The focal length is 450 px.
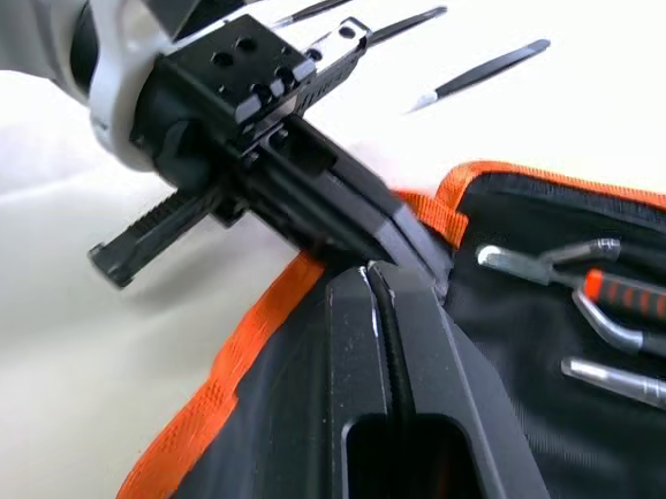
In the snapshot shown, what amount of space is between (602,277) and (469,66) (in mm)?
169

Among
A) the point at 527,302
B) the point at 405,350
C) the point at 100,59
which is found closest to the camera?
the point at 405,350

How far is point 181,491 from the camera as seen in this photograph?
0.106 m

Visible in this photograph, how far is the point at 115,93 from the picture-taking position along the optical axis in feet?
0.379

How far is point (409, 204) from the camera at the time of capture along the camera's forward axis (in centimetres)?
15.4

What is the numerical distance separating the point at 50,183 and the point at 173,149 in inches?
4.26

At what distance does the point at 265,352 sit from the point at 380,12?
301 mm

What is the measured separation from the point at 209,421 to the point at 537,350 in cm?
9.2

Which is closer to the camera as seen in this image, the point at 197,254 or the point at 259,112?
the point at 259,112

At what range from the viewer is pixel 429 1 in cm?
34.7

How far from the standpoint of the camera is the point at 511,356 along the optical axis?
0.417 ft

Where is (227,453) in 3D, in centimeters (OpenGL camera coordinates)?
(-2.7, -5.1, -11.2)

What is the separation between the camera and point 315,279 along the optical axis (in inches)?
5.40

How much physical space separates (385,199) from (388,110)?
11.4 centimetres

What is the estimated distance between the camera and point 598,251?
0.143 metres

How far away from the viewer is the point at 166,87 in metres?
0.116

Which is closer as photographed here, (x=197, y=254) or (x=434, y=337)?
(x=434, y=337)

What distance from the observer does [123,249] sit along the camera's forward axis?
0.120 metres

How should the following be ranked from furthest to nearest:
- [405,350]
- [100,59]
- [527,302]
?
[527,302], [100,59], [405,350]

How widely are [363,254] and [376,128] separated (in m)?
0.111

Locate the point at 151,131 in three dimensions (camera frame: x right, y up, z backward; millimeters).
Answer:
(-51, 33, -125)

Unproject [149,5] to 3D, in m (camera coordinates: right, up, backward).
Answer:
(-0.041, 0.054, -0.097)

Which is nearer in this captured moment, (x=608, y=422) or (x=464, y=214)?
(x=608, y=422)
